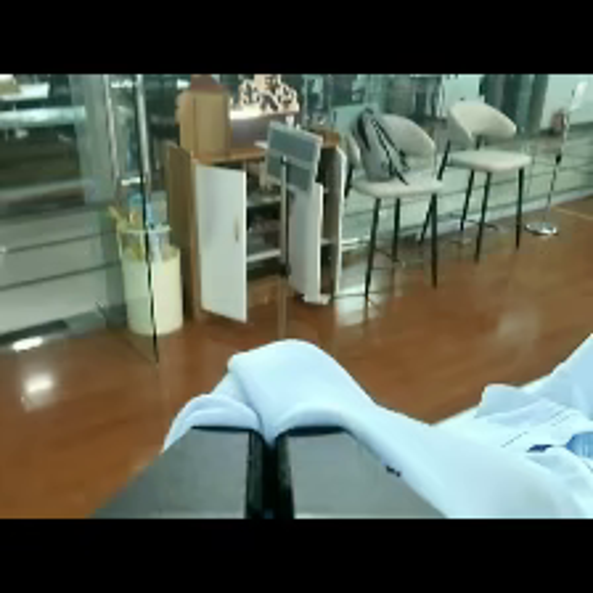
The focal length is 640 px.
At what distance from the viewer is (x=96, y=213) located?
299.2 centimetres

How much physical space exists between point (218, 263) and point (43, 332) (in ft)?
2.919

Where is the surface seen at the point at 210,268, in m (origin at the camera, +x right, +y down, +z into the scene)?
(-0.319, -0.185, 3.085)

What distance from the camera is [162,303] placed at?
302.1cm

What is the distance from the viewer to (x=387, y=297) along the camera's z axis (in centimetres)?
339.7

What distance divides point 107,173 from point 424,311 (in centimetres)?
170.1

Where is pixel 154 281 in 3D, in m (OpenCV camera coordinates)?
(-0.564, -0.116, 2.955)

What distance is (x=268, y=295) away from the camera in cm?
339.1

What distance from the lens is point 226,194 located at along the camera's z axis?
287.7cm

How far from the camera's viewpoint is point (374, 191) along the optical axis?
3.393 m

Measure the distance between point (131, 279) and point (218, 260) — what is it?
1.372ft

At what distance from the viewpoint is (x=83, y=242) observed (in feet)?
9.869

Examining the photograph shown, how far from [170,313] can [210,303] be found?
21.3 cm

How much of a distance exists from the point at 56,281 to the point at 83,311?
0.203 m

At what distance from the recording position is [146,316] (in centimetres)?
298.4

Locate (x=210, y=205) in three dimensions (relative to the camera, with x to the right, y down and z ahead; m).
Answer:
(-0.304, -0.469, 2.933)

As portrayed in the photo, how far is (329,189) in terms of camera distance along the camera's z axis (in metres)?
3.261
